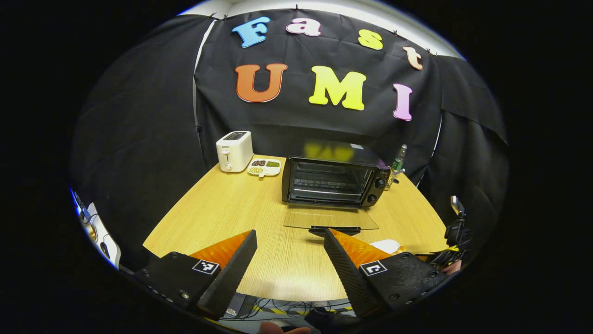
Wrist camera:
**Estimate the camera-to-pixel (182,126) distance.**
0.645 metres.

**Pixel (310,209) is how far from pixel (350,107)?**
0.763 metres.

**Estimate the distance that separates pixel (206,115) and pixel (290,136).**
0.610 metres.

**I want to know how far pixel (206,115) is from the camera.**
0.811 metres.

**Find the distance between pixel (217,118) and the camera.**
0.835 metres.

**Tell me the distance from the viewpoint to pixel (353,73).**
0.717 metres.

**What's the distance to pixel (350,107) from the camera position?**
0.836 metres.

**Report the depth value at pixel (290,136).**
0.924 metres.

